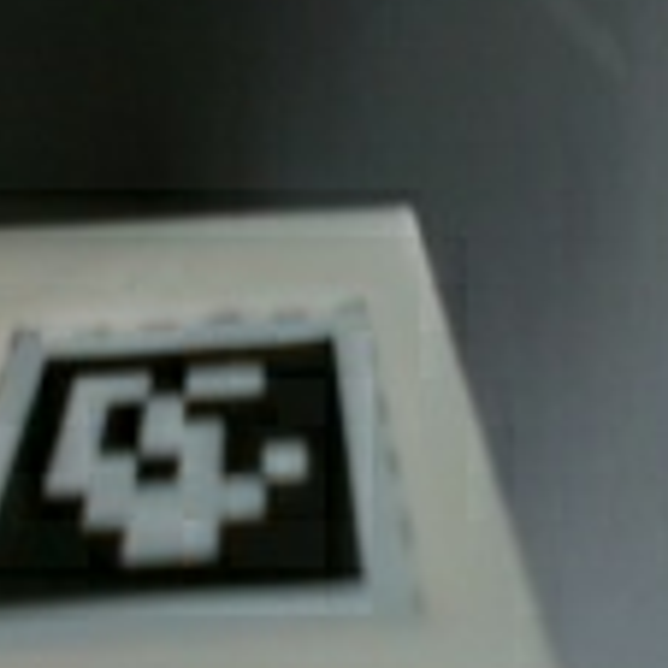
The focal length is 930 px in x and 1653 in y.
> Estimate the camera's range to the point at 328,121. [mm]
106 mm
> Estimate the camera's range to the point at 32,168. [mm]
104 mm
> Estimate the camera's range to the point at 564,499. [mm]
117 mm
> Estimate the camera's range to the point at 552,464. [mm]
116 mm
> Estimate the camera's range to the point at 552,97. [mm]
107 mm
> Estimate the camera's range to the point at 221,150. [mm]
105 mm
